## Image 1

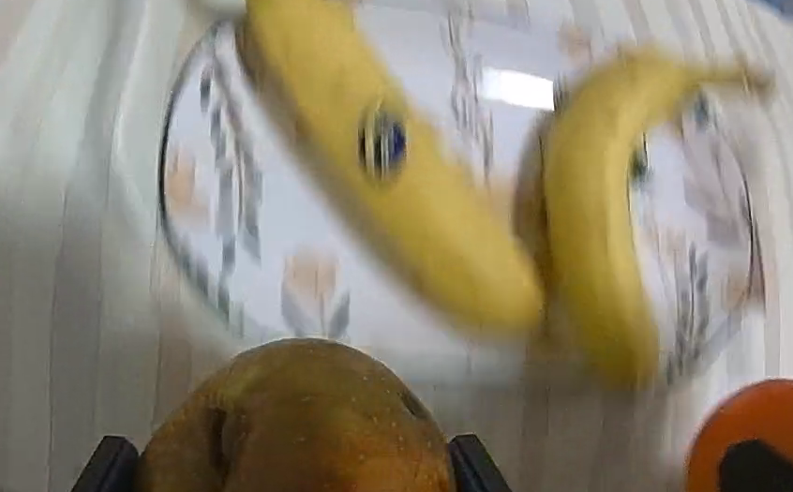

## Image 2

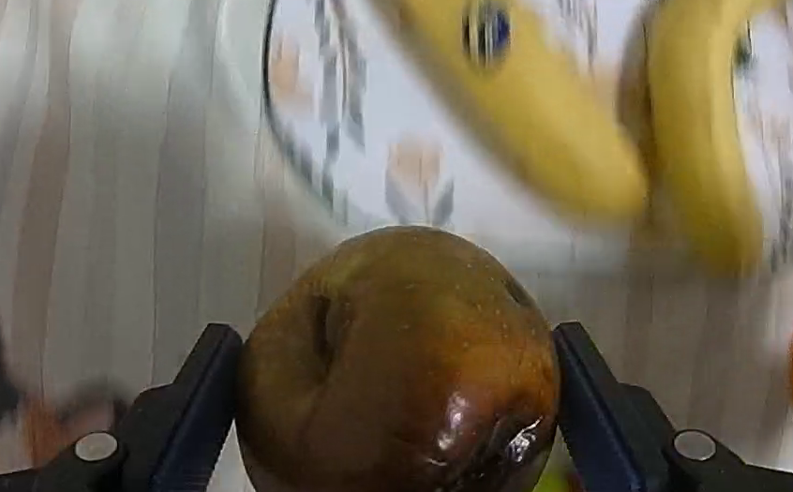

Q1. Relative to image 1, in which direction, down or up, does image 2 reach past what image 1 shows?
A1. Down.

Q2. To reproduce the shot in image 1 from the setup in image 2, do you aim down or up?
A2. Up.

